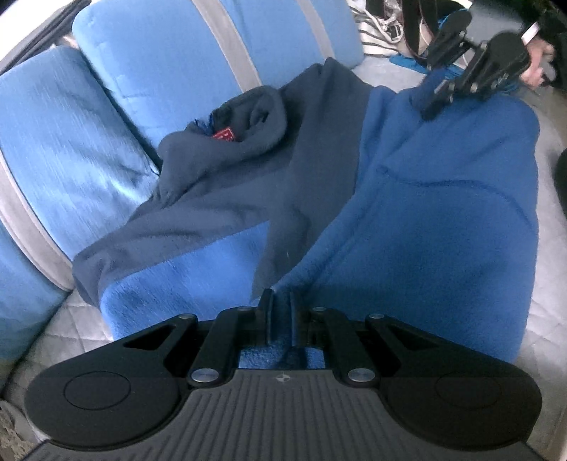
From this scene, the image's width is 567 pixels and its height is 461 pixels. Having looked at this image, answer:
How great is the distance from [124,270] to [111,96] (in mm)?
244

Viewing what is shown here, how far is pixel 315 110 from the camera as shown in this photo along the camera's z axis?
312 millimetres

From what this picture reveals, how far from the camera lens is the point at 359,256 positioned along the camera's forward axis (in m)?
0.17

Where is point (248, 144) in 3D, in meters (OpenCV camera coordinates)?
(-0.037, -0.104, 0.280)

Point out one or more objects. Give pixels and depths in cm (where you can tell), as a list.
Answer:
- grey quilted sofa seat (546, 270)
- blue cushions (160, 71): 27.8 cm
- blue fleece garment (425, 213)

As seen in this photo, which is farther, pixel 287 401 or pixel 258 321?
pixel 258 321

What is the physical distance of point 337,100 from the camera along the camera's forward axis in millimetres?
313

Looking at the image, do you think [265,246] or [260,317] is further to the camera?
[265,246]

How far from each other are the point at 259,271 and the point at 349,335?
4.77 inches

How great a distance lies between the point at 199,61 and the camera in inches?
11.87

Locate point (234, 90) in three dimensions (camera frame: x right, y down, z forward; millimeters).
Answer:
(-71, -221, 349)

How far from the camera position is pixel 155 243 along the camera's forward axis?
0.22 m

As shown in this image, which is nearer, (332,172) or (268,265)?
(268,265)

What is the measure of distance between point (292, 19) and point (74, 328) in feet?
1.90

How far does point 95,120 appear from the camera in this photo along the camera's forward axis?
0.783ft

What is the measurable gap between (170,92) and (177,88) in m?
0.01

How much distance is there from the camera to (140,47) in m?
0.25

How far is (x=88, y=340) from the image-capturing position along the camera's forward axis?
229 millimetres
